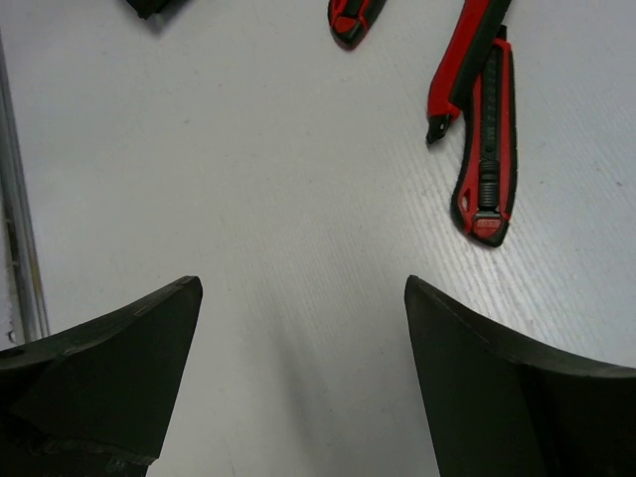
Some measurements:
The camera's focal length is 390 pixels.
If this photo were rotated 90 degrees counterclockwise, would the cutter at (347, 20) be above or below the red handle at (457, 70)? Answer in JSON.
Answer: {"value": "below"}
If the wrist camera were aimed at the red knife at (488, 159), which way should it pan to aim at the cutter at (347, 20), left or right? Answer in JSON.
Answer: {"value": "left"}
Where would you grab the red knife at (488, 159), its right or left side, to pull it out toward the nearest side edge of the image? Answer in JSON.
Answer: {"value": "right"}
